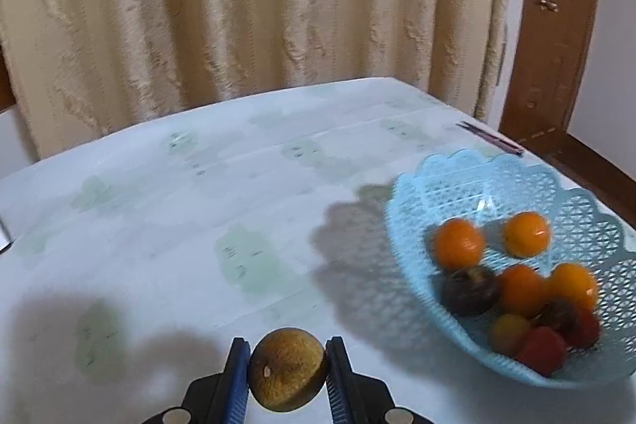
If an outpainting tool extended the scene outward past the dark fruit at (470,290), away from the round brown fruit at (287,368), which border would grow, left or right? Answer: Right.
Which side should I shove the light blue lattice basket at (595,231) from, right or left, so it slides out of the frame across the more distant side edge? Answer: Right.
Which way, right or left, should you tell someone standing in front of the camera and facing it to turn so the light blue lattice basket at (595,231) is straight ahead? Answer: Left.
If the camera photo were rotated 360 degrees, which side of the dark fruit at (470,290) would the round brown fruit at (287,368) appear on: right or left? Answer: Left.
